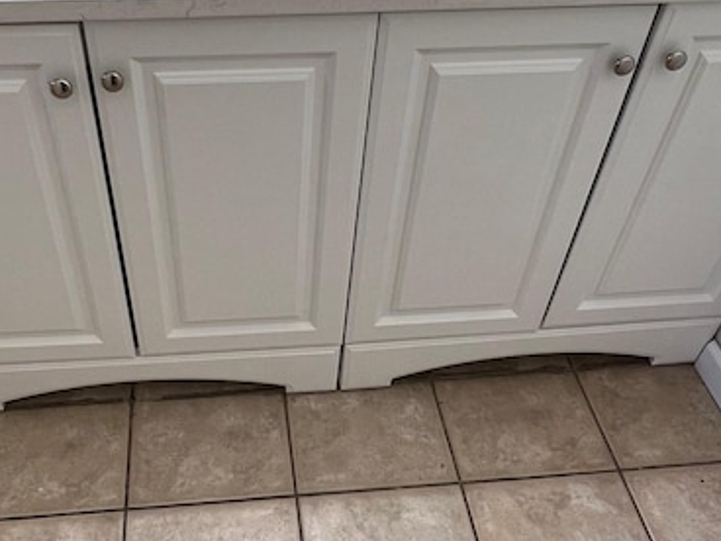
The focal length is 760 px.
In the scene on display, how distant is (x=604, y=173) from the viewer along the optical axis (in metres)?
1.23

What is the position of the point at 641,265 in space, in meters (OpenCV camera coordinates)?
(0.49, -0.01, 1.40)

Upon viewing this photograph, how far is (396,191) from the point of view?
1180 mm

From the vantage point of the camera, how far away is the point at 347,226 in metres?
1.21

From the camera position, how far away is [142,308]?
1.26 metres

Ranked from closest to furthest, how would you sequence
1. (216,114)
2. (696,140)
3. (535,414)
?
(216,114)
(696,140)
(535,414)

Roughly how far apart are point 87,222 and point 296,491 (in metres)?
0.60

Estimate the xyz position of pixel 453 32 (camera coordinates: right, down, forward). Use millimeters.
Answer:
(119, -312, 1016)

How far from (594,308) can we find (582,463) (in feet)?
0.94

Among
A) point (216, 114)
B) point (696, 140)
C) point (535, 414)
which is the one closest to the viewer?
point (216, 114)

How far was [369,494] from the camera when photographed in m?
1.35

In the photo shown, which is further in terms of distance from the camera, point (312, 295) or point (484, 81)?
point (312, 295)

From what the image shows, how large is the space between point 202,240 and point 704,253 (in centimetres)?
87

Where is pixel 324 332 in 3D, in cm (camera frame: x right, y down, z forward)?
(-7, 11, 138)

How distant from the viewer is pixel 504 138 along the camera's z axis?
3.77 ft

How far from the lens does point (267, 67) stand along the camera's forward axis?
100 cm

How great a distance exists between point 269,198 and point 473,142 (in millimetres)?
313

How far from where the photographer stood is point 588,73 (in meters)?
1.10

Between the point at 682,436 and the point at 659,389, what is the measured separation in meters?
0.11

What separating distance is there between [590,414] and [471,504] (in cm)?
34

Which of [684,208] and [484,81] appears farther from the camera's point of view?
[684,208]

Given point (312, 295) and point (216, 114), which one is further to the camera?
point (312, 295)

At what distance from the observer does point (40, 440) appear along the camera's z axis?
1361mm
